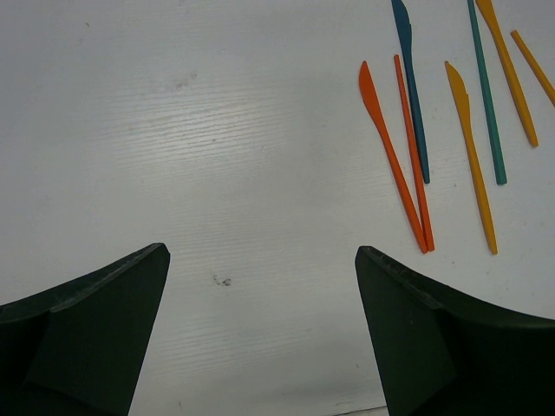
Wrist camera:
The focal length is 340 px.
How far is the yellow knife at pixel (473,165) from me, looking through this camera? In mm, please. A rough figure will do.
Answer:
314
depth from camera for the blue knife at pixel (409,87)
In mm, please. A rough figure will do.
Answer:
314
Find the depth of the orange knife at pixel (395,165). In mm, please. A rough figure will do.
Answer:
311
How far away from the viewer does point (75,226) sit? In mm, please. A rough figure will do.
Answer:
299
